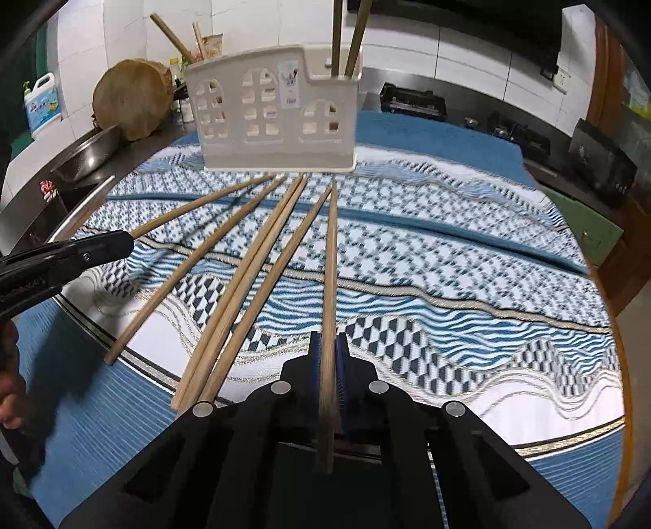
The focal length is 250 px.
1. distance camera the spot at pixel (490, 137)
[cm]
About 34.8 cm.
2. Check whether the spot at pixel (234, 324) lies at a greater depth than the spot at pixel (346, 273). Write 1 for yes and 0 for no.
0
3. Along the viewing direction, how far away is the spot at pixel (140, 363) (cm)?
Depth: 12.4 cm.
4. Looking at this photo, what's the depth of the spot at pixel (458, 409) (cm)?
Around 6.3 cm.
